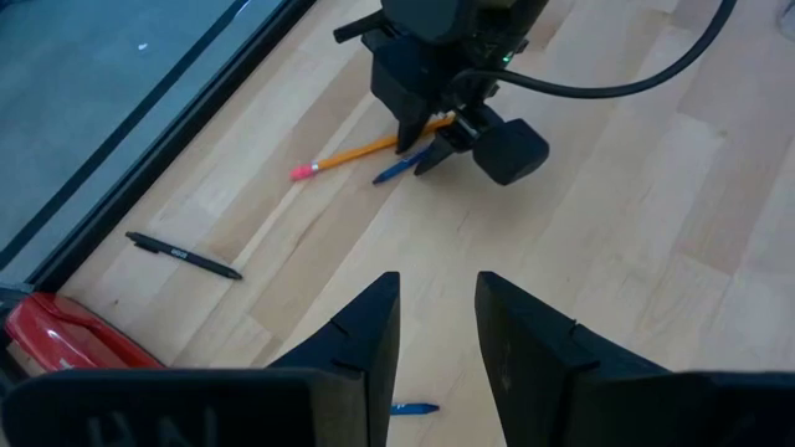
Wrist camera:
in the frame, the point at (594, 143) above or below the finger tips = above
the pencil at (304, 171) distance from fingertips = 33.5 cm
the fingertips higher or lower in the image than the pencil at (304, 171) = lower
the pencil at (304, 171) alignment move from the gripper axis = 11.1 cm left, then 3.3 cm down
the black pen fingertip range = 40.1 cm
